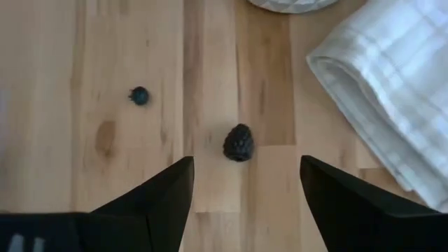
From this vantage point, how far off is the white cloth at (392,83) in m? Roughly is fine.
=> 0.15 m
From this vantage point, how far off is the dark blackberry at (238,142) in m? Roughly is fine.
=> 0.16 m
Give the horizontal offset in the image from the fingertips to the white cloth at (392,83). (in m) Roughly is fine.
=> right 0.10 m
